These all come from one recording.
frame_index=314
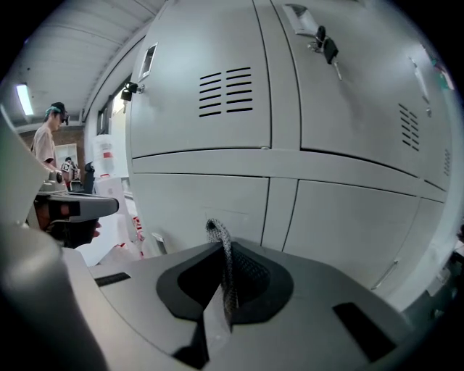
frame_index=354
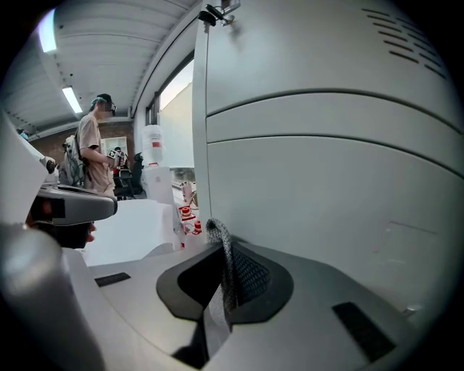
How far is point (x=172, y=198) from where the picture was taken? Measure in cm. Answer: 126.4
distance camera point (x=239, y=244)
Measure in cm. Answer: 8.1
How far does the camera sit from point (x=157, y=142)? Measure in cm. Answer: 106.0
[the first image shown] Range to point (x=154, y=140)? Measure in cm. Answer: 15.0
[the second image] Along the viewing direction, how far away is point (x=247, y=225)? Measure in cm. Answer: 11.0
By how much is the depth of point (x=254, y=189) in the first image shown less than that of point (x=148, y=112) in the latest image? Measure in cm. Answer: 233.7
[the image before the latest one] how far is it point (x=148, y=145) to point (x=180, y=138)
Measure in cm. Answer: 7.4
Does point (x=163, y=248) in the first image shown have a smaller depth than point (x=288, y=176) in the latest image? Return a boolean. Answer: False
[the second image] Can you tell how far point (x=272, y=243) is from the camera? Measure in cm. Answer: 9.5
